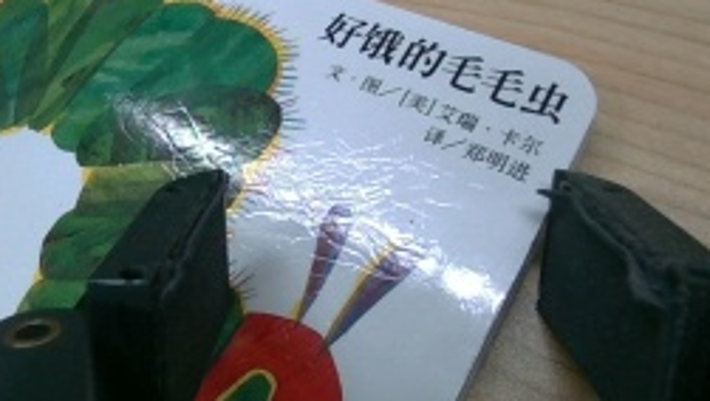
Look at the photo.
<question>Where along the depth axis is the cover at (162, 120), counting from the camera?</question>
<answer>roughly 12.5 centimetres</answer>
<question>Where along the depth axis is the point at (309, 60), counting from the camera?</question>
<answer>roughly 12.4 centimetres</answer>
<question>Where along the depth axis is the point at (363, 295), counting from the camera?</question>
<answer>roughly 10.3 centimetres</answer>
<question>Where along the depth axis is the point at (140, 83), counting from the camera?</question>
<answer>roughly 13.0 centimetres</answer>
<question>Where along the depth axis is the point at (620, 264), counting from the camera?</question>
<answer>roughly 7.3 centimetres</answer>
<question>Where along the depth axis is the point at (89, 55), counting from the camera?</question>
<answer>roughly 13.7 centimetres</answer>
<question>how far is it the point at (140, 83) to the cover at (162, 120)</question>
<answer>roughly 1.2 centimetres</answer>
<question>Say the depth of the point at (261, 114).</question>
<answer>roughly 12.1 centimetres</answer>
